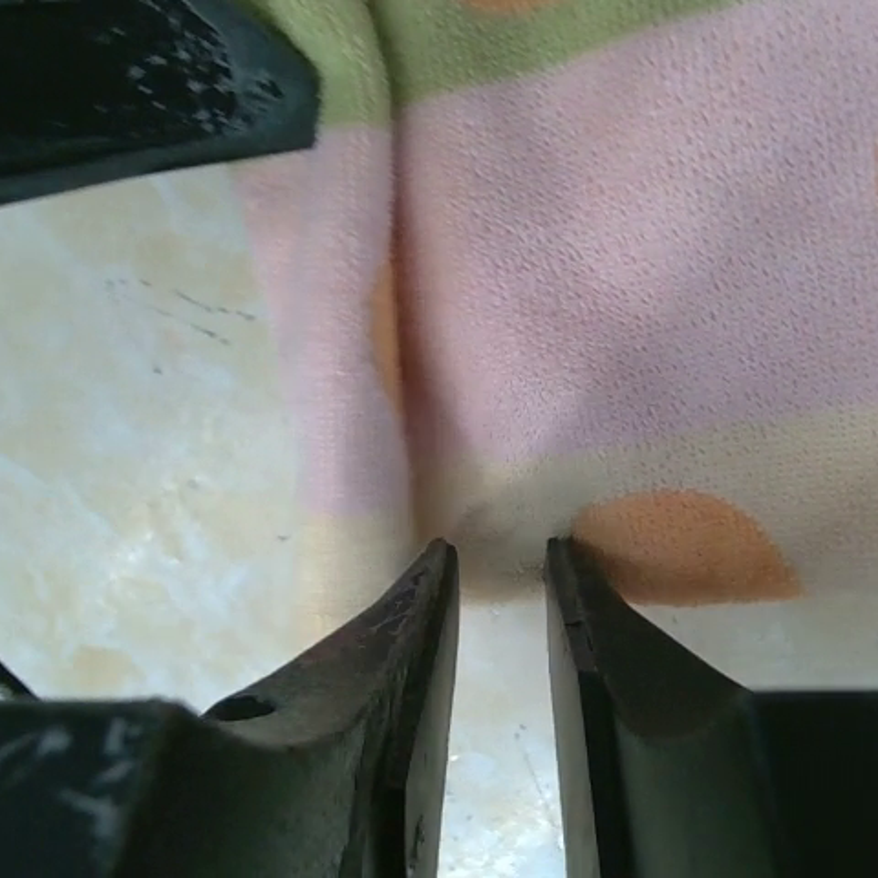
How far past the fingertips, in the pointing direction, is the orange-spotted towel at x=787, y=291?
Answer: 1.8 centimeters
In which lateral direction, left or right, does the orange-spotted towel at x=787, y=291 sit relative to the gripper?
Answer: right
